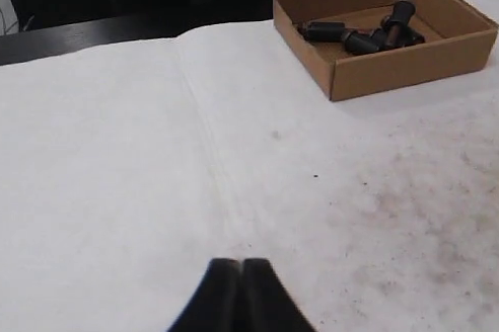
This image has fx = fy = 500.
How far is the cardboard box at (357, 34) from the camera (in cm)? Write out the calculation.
Physical size ≈ 17.2 cm
Endpoints: (291, 48), (477, 11)
Size in the image = sqrt((477 - 291)^2 + (48 - 11)^2) = 190 px
Depth = focal length * physical size / size in the image = 500 * 17.2 / 190 = 45.3 cm
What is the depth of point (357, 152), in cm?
38.3
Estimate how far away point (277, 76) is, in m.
0.467
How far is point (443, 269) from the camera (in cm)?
30.0
